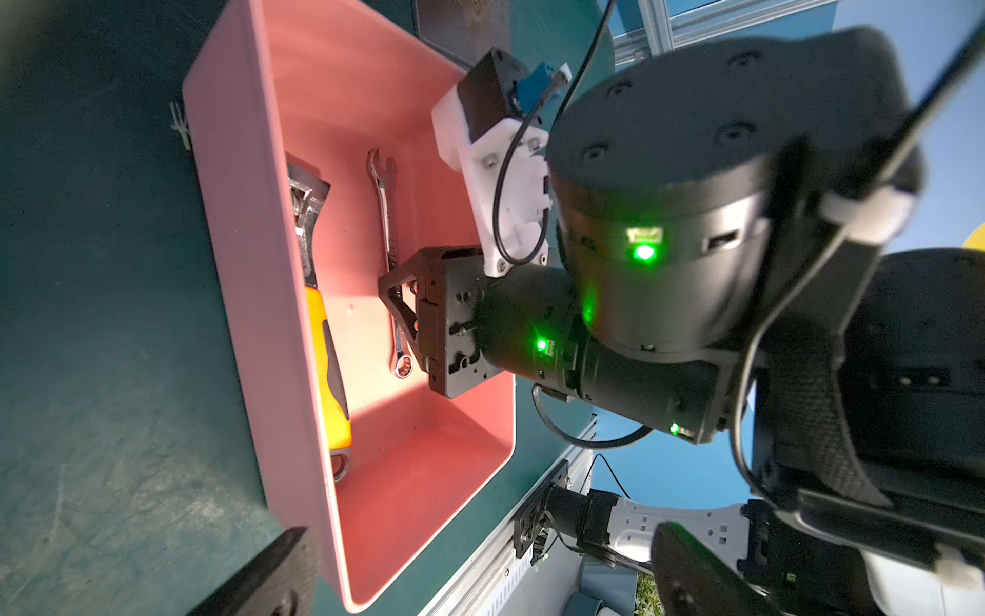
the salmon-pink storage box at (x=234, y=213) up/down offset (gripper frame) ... 6 cm up.
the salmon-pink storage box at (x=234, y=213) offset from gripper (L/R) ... 10 cm left.
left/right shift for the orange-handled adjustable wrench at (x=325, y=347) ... 9 cm left.
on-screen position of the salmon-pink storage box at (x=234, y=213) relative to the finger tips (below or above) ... Above.
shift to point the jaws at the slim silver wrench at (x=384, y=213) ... 7 cm left and 4 cm up.
